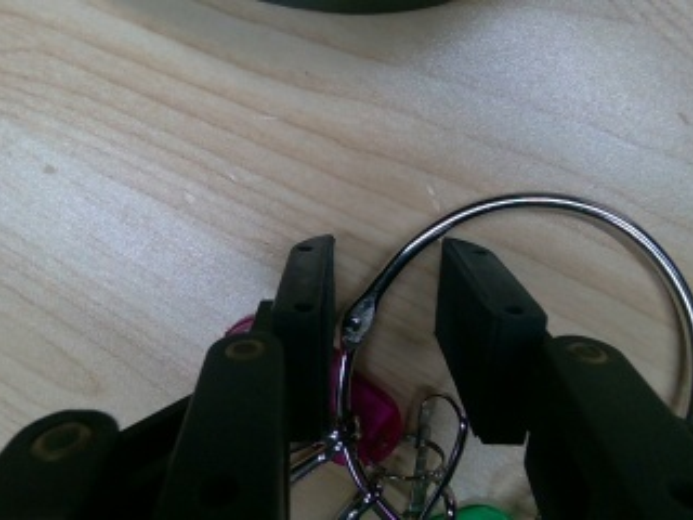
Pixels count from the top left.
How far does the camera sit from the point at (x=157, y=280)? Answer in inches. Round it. 4 in
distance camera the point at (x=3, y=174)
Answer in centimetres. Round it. 11 cm
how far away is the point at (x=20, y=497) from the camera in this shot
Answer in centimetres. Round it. 5 cm
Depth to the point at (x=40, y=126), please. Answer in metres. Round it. 0.10 m
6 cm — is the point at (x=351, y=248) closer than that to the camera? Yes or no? no
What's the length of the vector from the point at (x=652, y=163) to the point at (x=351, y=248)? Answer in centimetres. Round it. 7 cm
